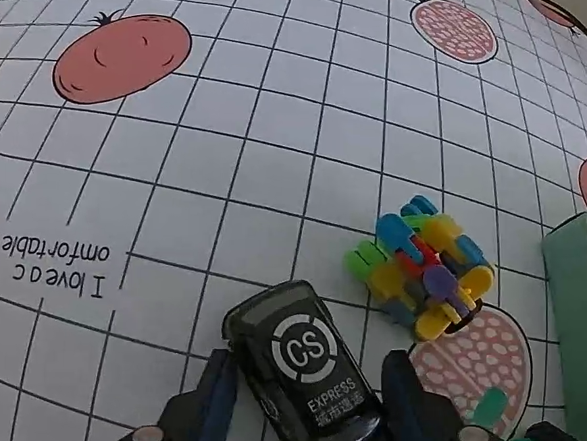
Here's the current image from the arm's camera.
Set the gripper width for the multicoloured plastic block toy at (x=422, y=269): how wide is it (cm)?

4 cm

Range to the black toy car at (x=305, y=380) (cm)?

10 cm

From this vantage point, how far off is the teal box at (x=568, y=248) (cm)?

15 cm

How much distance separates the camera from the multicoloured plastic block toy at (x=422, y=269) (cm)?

12 cm

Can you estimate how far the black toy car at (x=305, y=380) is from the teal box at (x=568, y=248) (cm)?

13 cm

